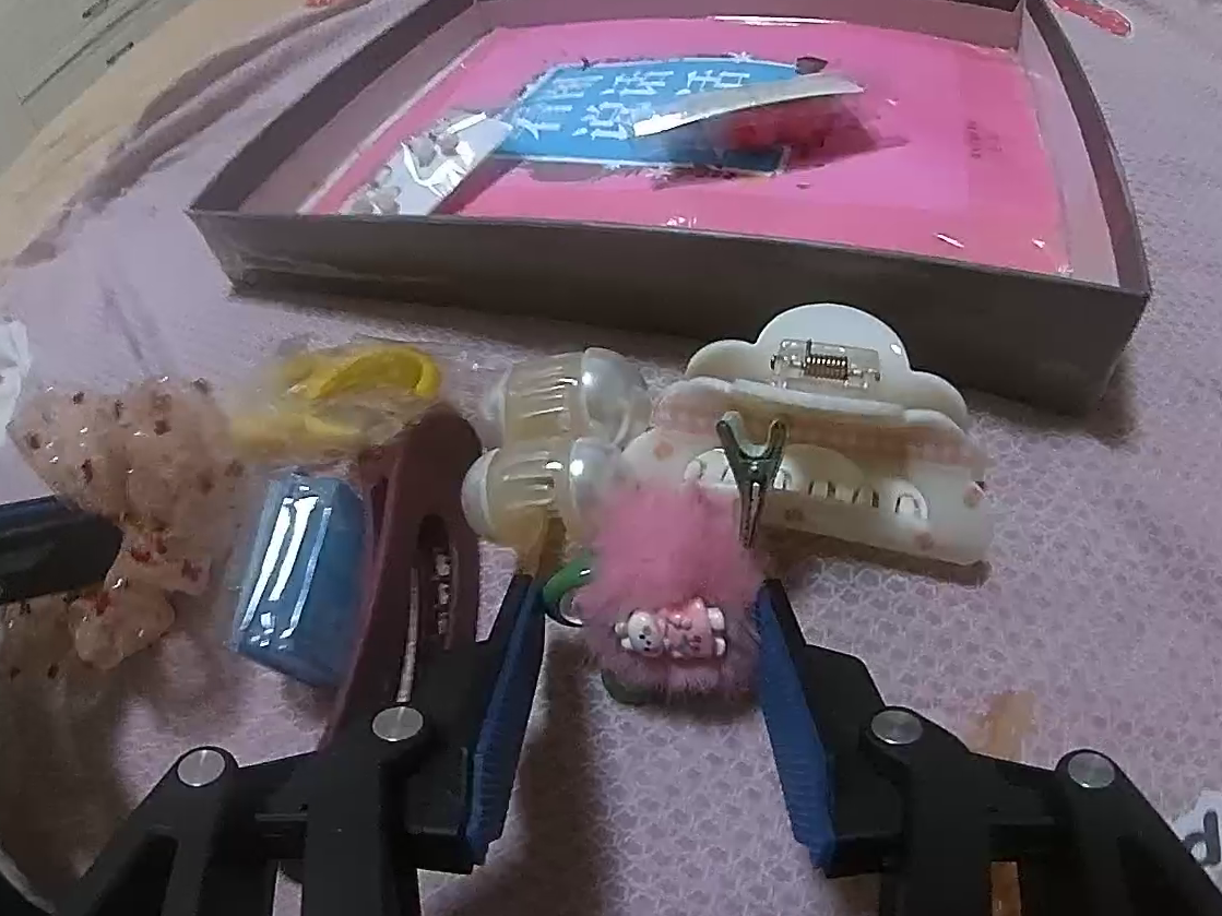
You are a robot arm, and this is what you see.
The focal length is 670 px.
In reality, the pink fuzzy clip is 3 centimeters wide.
